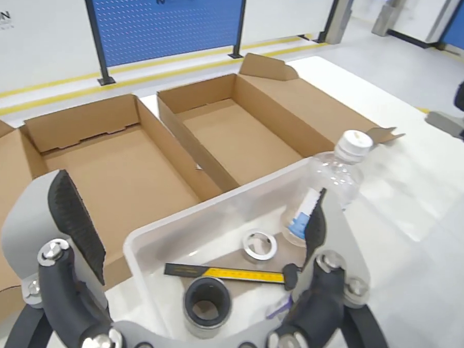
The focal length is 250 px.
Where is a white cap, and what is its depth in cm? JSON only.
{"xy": [353, 145], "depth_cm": 24.8}
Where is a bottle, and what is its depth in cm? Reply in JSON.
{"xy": [335, 172], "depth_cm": 28.1}
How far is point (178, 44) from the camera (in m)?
2.456
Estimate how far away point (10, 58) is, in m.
1.796
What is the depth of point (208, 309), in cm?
28.9
